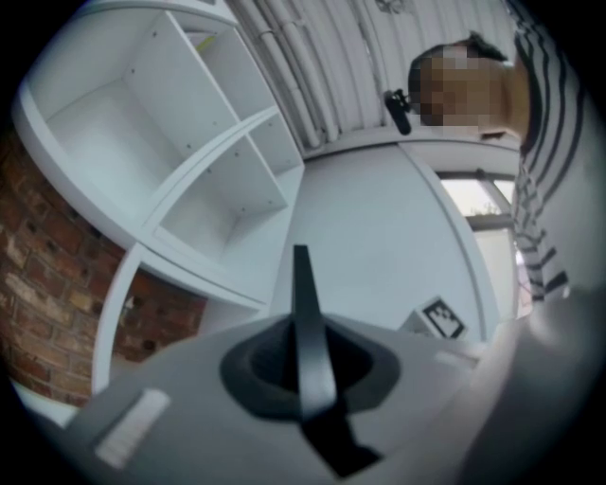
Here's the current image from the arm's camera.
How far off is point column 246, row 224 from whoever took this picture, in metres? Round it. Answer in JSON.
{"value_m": 0.51}
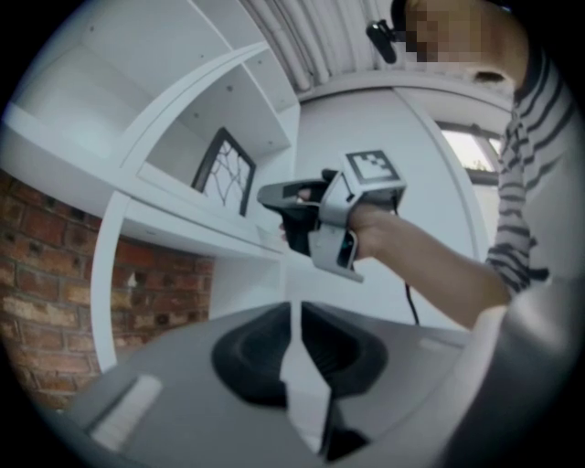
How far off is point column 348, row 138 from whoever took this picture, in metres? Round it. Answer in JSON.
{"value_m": 0.71}
